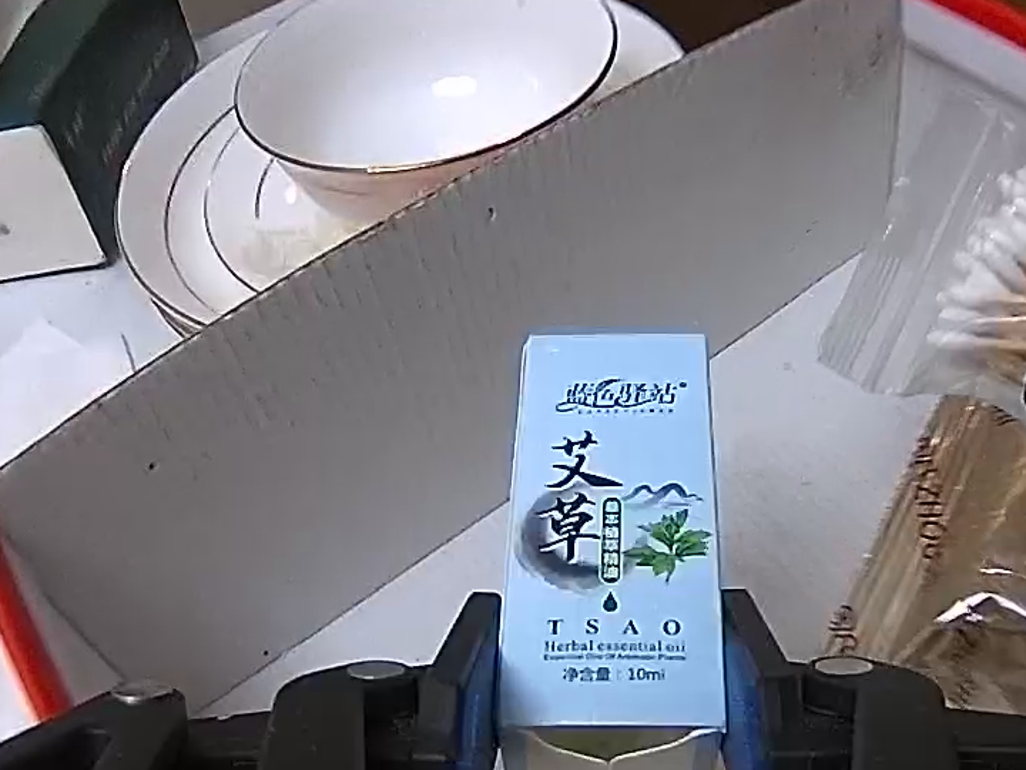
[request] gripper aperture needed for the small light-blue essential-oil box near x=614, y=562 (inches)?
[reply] ~1.1 inches
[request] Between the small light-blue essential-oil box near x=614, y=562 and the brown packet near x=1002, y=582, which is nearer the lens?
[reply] the small light-blue essential-oil box
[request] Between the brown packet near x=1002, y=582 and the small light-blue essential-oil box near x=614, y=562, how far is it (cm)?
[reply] ~11.4 centimetres
